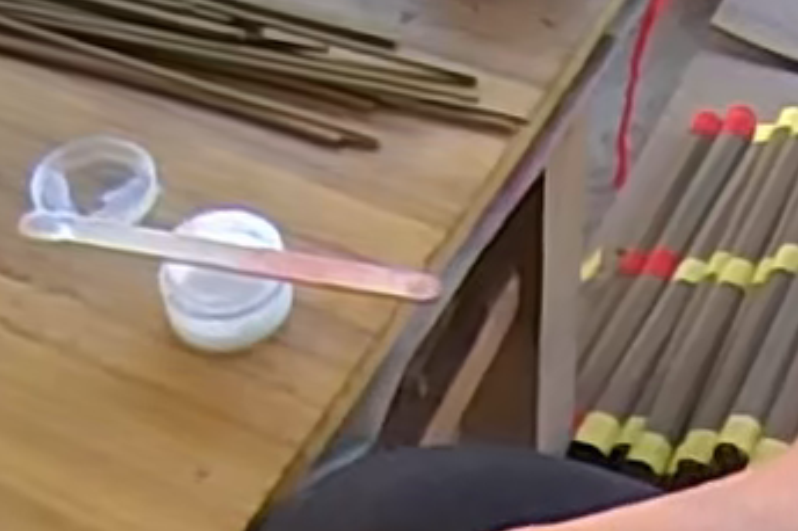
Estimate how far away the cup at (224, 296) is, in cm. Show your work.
Endpoints: (225, 208), (225, 354)
Physical size ≈ 4.4 cm
Size in pixels = 354 - 208 = 146 px
Focal length ≈ 1520 px
Distance from the camera = focal length × physical size / size in pixels = 1520 × 4.4 / 146 = 45.8 cm
